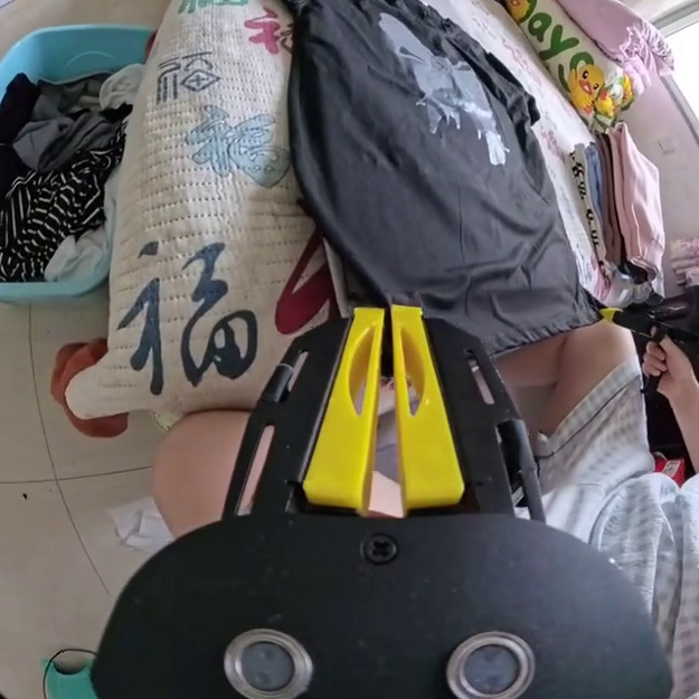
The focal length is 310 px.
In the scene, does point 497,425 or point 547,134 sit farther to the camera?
point 547,134

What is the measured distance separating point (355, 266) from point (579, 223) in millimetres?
670

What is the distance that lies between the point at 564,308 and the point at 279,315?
0.41m

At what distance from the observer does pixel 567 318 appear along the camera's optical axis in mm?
386

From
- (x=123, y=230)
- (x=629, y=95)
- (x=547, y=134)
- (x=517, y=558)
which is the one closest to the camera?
(x=517, y=558)

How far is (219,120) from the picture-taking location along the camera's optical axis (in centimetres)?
20.1

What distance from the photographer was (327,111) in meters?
0.23

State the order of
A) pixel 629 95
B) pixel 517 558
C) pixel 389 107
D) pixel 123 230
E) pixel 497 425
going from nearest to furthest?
pixel 517 558
pixel 497 425
pixel 123 230
pixel 389 107
pixel 629 95

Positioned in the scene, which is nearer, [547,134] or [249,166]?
[249,166]

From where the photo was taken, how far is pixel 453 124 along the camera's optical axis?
0.31 meters

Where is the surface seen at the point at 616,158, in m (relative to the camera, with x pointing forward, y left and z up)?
(0.526, -0.701, 0.485)

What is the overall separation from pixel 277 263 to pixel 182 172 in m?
0.10

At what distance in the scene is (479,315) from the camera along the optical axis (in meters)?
0.30

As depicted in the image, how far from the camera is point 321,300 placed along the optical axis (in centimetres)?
22.3

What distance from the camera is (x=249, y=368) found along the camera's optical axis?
0.652 ft

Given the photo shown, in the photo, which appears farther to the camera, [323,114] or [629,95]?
[629,95]

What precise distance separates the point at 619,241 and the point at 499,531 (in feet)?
2.85

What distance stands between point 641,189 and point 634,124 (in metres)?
1.20

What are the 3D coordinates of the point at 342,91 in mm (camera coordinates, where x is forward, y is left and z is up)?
(241, 14, 249)

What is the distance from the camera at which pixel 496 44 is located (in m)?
0.56

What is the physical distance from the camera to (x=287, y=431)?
7.9 cm

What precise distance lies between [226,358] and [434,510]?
0.535 feet

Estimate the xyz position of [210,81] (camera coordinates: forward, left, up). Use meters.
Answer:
(0.202, 0.136, 0.232)
